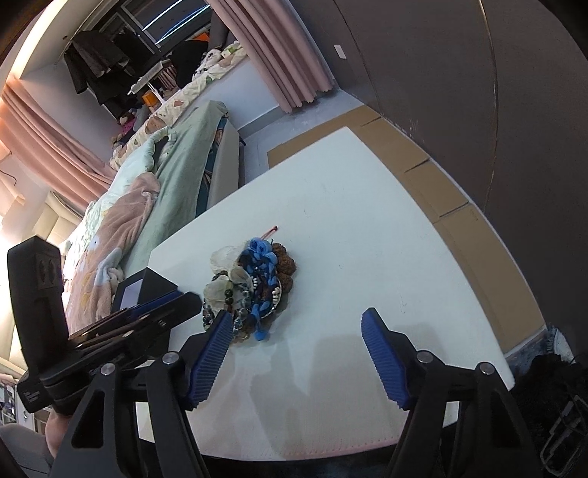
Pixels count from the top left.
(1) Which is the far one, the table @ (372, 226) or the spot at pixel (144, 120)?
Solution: the spot at pixel (144, 120)
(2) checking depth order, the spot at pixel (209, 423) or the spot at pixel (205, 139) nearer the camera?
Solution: the spot at pixel (209, 423)
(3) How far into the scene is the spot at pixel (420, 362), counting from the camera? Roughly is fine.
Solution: ~7 centimeters
